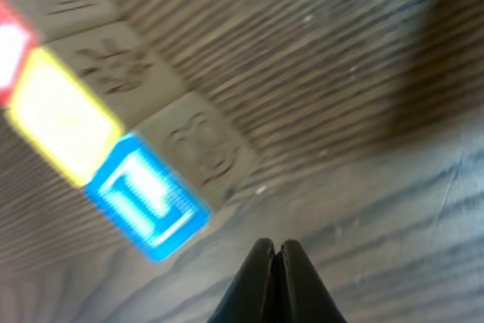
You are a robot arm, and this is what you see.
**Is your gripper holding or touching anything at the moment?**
No, the gripper doesn't appear to be holding or touching any object.

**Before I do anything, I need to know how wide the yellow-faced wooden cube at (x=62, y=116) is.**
Roughly 0.029 metres

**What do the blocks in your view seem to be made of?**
Wood, with coloured faces

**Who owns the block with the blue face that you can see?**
I can't tell from the photo who owns it.

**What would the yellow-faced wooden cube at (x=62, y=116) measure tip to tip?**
Roughly 0.043 metres

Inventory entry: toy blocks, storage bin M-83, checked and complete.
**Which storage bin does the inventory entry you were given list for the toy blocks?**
Bin M-83

